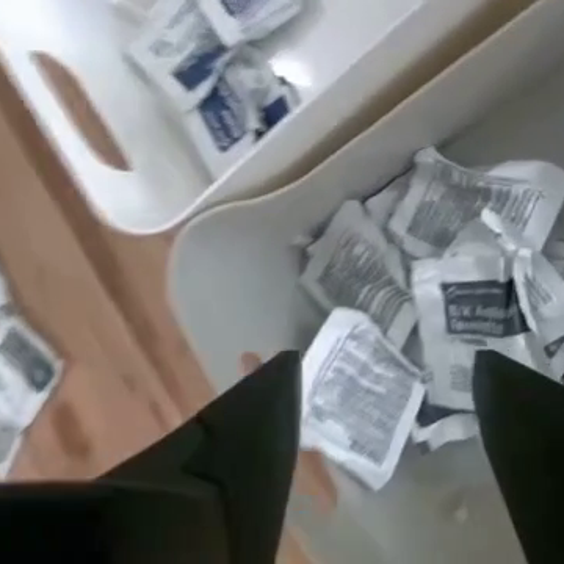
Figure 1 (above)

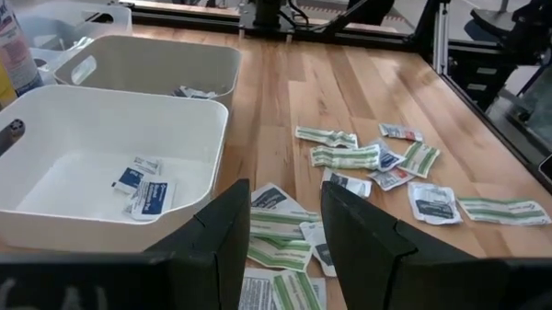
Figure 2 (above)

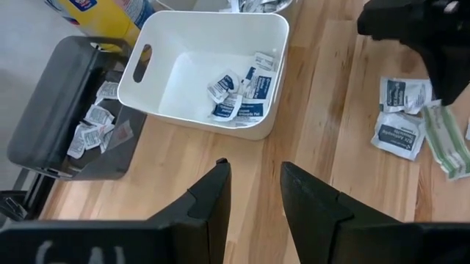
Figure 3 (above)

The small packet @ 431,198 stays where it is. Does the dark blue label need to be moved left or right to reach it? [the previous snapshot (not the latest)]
right
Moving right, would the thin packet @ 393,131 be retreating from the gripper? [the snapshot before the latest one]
yes
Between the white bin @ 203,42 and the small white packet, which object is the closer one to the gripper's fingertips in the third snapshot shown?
small white packet
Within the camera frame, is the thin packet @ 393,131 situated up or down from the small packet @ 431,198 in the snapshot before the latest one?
up
